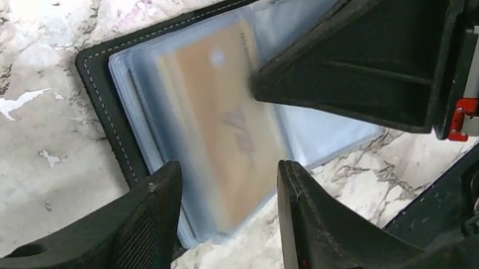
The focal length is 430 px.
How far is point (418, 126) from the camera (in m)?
0.177
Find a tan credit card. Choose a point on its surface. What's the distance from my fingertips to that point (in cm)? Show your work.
Where the fingertips would meet: at (229, 169), depth: about 14.9 cm
Tan credit card: at (236, 131), depth: about 20.2 cm
Forward = object depth - fingertip depth = 20.2 - 14.9 = 5.3 cm
Right of the fingertips: about 0.0 cm
Down from the fingertips: about -1.1 cm
Total distance = sqrt(forward^2 + right^2 + down^2) = sqrt(5.3^2 + 0.0^2 + (-1.1)^2) = 5.4 cm
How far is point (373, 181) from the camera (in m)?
0.288
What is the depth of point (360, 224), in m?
0.089
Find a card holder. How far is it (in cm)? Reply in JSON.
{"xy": [93, 58], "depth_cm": 17.3}
